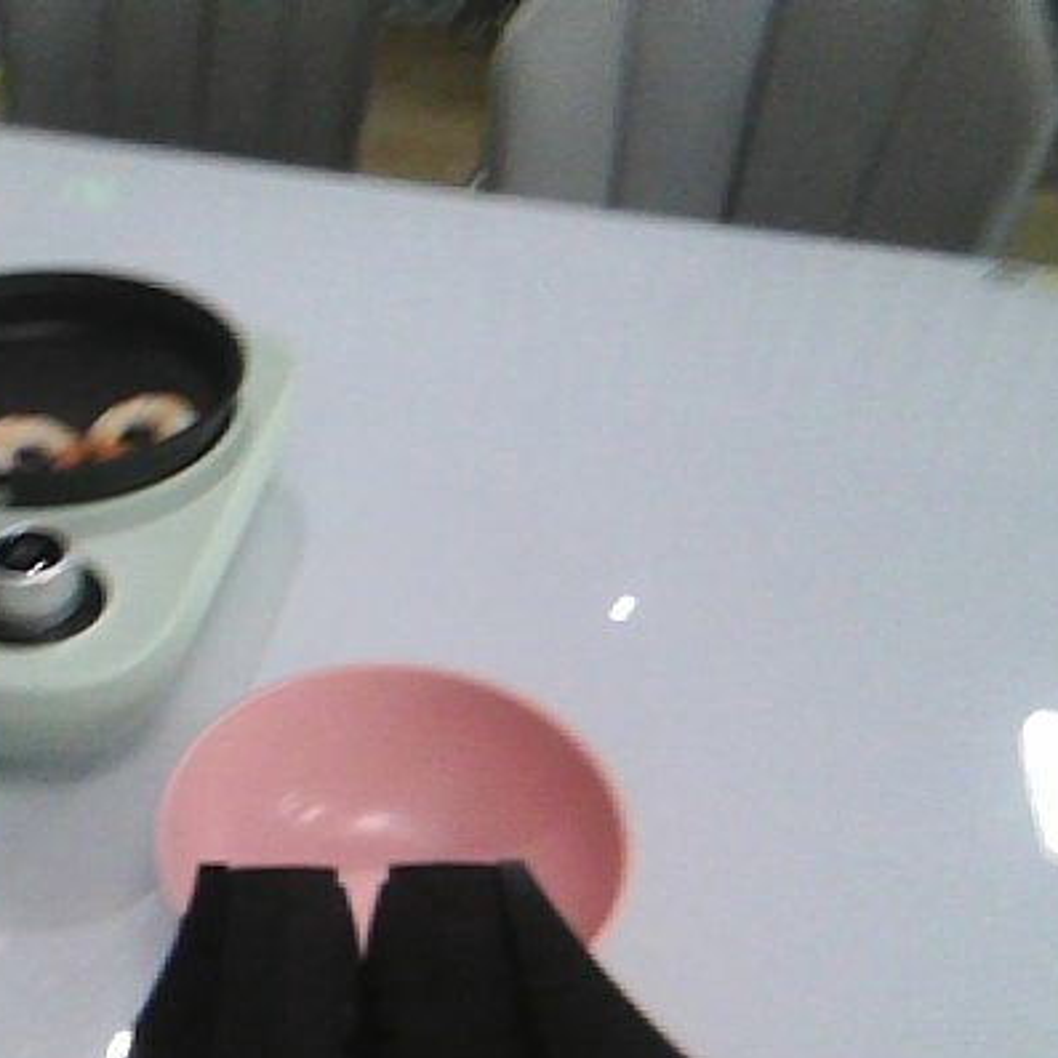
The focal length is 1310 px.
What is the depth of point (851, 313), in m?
0.778
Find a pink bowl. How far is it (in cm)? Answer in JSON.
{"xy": [361, 771], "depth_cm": 42.1}
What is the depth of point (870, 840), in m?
0.452
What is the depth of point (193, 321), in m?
0.569
